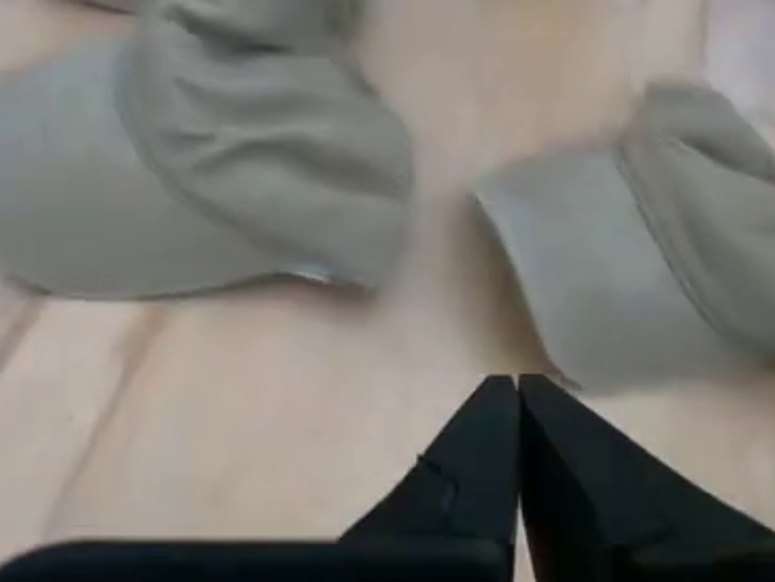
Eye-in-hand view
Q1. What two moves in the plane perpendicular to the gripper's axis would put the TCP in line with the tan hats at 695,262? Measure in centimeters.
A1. Right: 10.1 centimeters; down: 4.4 centimeters.

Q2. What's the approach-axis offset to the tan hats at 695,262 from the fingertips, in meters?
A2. 0.201 meters.

